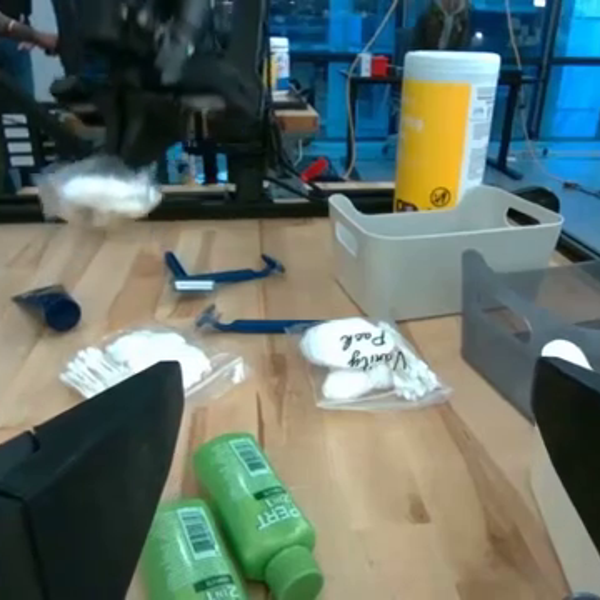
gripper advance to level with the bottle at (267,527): 10cm
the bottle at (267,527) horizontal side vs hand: left
